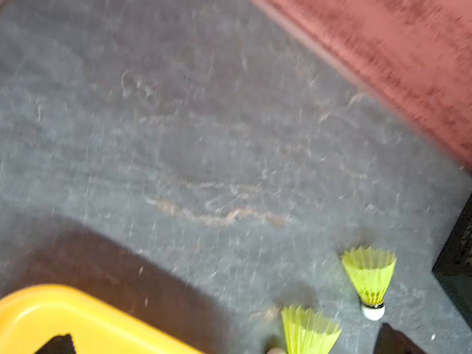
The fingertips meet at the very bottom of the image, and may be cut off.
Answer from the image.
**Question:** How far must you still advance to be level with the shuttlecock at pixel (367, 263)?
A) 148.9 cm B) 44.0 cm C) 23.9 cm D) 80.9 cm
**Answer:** C

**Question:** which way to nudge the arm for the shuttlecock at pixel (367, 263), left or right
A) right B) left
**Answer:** A

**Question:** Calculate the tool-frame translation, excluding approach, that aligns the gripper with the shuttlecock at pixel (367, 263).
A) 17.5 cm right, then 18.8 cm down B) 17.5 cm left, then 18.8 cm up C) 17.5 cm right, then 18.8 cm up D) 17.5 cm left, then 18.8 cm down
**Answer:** A

